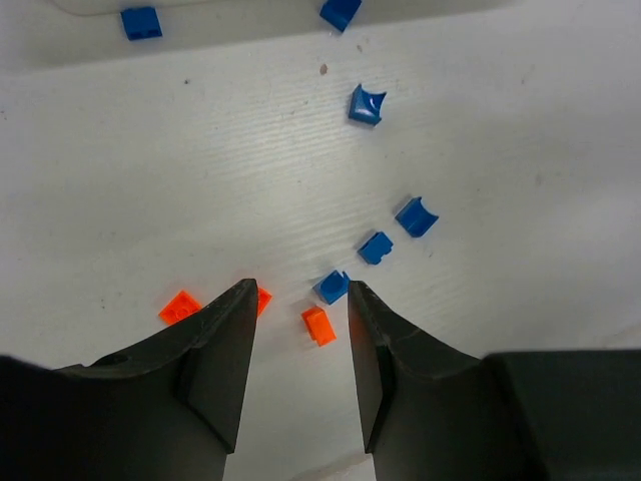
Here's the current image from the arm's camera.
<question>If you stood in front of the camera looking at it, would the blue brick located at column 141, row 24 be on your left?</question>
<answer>no</answer>
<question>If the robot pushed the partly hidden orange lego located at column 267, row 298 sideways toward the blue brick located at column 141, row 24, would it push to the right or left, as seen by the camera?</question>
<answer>left</answer>
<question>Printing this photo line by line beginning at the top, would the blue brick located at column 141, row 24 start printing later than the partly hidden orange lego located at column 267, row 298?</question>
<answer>no</answer>
